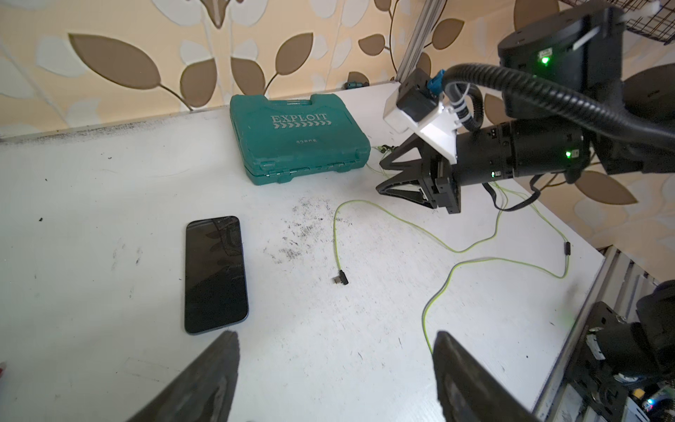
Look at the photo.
Input: Where along the depth axis is the spot at (x=396, y=281), counting from the camera?
Output: approx. 37cm
Input: For this image, determine the depth of the spot at (x=182, y=142).
Output: approx. 43cm
Input: If you stretched a string from the spot at (x=396, y=281) straight to the spot at (x=182, y=142), how long would it be?
Output: approx. 44cm
Input: The spot at (x=596, y=176) — depth?
Output: approx. 55cm
Input: How much distance separates the camera from the spot at (x=192, y=36)?
Output: approx. 43cm
